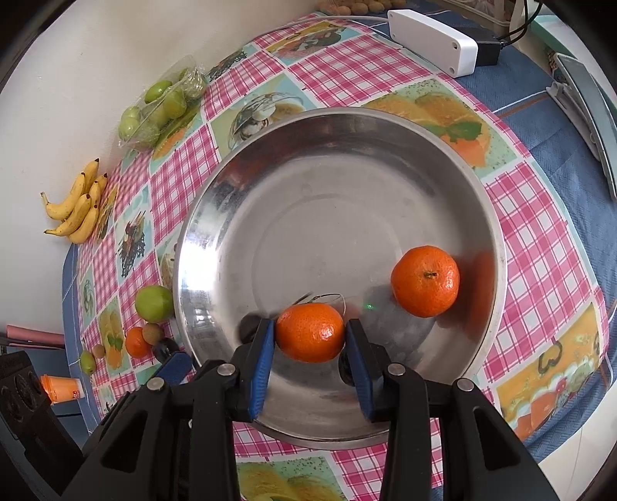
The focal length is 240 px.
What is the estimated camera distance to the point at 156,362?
22.6 centimetres

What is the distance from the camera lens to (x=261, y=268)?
189mm

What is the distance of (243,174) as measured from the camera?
189 mm

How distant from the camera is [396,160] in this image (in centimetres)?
15.1

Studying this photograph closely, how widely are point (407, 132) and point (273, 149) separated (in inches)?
4.26

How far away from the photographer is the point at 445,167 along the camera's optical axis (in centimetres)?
12.2

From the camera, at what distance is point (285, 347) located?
116 mm

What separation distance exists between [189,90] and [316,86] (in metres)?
0.21

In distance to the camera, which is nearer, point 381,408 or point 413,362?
point 381,408

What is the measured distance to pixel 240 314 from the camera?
188 millimetres

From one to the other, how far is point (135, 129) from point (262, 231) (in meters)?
0.33

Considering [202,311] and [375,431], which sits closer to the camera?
[375,431]

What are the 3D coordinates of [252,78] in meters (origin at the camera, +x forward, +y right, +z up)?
(0.243, -0.075, 0.255)

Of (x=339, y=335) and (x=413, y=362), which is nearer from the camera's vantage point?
(x=339, y=335)

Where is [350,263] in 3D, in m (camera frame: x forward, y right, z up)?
(0.163, 0.030, 0.001)

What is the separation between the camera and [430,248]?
0.390 ft

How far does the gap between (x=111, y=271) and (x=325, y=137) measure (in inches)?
15.28
